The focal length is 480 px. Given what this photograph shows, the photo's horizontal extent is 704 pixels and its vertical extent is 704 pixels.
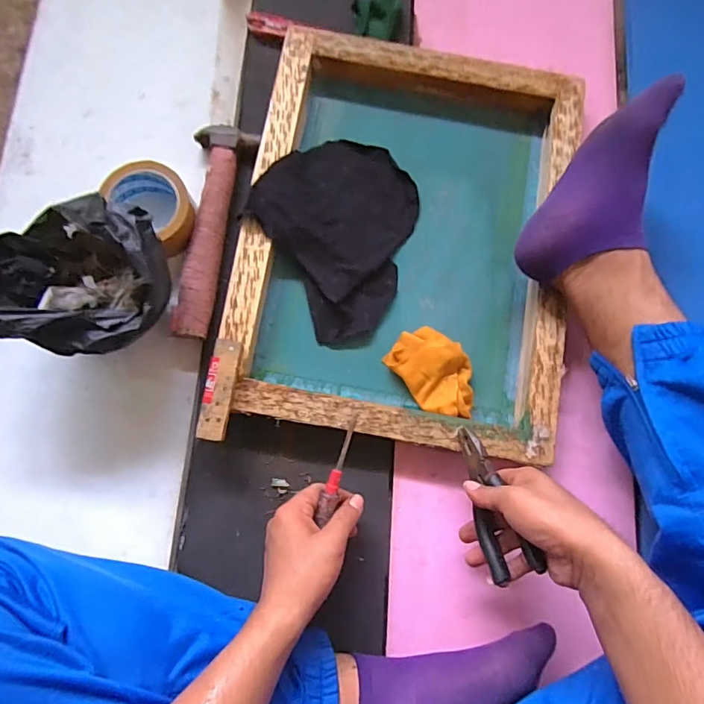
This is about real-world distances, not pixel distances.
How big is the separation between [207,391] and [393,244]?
0.273 meters

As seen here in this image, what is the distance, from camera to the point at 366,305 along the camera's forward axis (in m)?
0.559

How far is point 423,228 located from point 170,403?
0.362 metres

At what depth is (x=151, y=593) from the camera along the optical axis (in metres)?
0.438

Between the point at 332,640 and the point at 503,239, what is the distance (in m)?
0.492

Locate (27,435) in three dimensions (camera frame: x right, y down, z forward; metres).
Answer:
(-0.354, 0.091, 0.521)

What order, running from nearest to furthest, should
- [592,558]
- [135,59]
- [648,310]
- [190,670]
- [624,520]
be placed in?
[592,558] → [190,670] → [648,310] → [624,520] → [135,59]

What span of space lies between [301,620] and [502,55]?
0.689 metres

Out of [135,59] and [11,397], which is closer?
[11,397]

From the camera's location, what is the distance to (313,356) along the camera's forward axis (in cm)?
55.4

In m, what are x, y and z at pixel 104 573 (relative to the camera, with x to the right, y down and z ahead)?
(-0.224, 0.201, 0.434)

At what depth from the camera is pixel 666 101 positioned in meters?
0.474

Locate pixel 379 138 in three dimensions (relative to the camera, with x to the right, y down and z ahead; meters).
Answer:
(0.035, -0.269, 0.601)

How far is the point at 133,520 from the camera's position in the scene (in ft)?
1.671

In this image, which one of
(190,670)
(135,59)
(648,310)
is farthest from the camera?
(135,59)

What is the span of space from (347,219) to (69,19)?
0.428m

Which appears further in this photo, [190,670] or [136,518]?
[136,518]

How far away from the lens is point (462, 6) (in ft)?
2.053

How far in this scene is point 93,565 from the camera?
1.432 feet

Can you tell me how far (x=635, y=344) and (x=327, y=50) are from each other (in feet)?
1.581

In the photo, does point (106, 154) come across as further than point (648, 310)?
Yes

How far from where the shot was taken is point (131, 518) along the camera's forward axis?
510 mm

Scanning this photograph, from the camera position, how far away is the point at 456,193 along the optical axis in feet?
1.949
